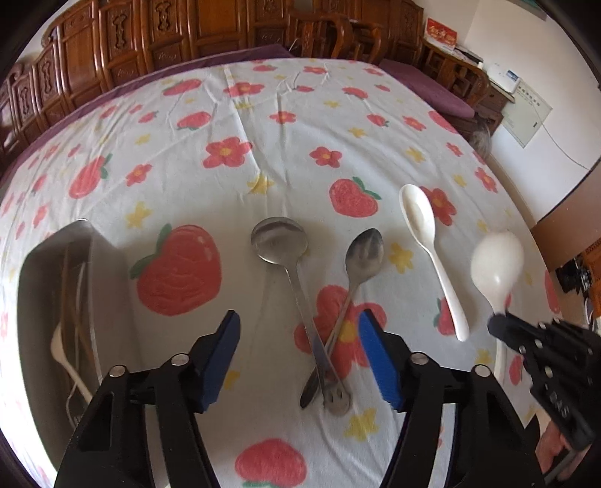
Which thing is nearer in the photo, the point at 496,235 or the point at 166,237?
the point at 496,235

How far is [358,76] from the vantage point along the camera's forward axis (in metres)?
0.39

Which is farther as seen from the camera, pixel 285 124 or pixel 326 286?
pixel 285 124

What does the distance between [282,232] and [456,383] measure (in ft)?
0.53

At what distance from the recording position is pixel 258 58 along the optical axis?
1.936ft

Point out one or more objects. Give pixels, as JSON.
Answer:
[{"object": "metal tray", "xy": [49, 293]}, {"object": "white fork", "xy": [65, 360]}]

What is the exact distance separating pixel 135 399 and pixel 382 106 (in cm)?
45.4

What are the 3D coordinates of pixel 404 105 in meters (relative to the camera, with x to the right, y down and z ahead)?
(0.200, -0.288, 0.341)

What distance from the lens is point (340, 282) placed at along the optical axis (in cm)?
17.5

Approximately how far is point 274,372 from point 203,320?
6.3 cm

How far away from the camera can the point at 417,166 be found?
0.826 ft

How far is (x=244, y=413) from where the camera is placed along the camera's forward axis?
0.13 m

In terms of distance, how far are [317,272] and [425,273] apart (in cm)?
9.9

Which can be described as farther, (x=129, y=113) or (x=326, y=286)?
(x=129, y=113)

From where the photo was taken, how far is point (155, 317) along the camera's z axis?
0.15m

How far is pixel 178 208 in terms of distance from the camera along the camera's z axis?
0.19 m

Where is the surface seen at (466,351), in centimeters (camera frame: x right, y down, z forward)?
(15.1, 8.7, 15.7)

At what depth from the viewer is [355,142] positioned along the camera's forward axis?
0.26 m
